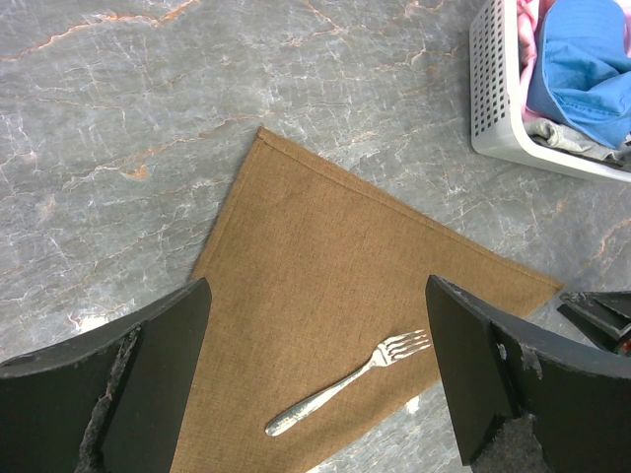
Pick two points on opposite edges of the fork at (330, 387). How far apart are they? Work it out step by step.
Actual span ≈ 20.1 cm
Opposite edges: (267, 424), (423, 334)
Span in pixels = √((423 - 267)² + (424 - 334)²) = 180 px
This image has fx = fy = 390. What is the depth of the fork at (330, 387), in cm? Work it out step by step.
Distance = focal length × actual span / span in pixels = 390 × 20.1 / 180 = 43.6 cm
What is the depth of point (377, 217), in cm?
44.5
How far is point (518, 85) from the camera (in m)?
0.417
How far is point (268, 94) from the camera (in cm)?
41.0
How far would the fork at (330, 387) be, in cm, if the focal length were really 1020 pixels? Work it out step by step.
Distance = focal length × actual span / span in pixels = 1020 × 20.1 / 180 = 113.9 cm
